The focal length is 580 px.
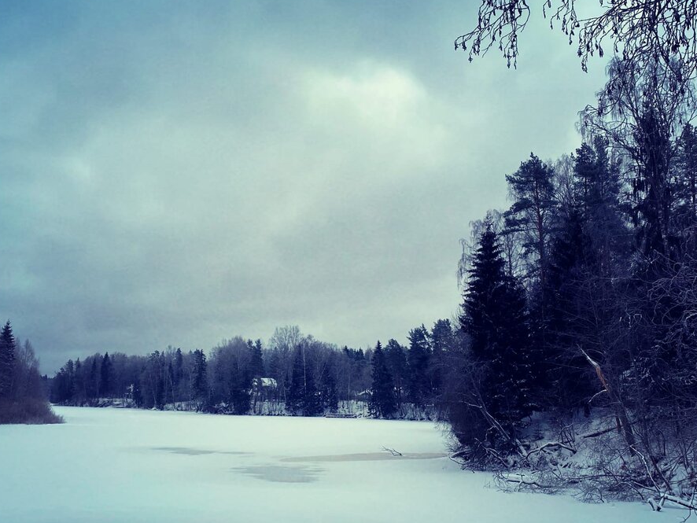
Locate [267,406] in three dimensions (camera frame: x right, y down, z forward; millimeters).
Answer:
(-11208, 20127, 78571)

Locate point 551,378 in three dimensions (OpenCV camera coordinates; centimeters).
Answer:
(708, 411, 2017)

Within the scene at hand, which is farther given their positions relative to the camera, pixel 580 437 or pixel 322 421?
pixel 322 421

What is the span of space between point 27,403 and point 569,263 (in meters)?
46.9

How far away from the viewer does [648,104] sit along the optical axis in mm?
3691

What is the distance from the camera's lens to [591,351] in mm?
15206

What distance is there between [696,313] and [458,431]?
17213 mm

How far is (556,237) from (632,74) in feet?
68.5

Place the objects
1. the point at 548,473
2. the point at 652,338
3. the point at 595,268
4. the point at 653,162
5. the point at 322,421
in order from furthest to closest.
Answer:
the point at 322,421 > the point at 595,268 > the point at 548,473 > the point at 652,338 > the point at 653,162

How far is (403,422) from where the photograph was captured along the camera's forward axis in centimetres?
5507

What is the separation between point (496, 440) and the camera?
1875 centimetres

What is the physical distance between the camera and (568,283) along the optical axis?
18.1 m

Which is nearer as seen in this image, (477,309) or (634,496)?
(634,496)

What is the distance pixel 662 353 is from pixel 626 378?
189 cm

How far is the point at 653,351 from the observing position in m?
11.9

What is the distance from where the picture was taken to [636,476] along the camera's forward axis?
487 inches

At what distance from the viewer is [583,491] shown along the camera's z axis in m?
13.1

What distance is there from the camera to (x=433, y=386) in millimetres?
53066

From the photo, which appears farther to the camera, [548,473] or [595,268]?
[595,268]

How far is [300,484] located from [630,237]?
11.4m

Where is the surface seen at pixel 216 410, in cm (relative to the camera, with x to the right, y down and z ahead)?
(-1812, 2052, 7826)

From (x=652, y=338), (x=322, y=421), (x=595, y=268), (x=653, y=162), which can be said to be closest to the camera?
(x=653, y=162)

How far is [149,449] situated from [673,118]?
2457 centimetres
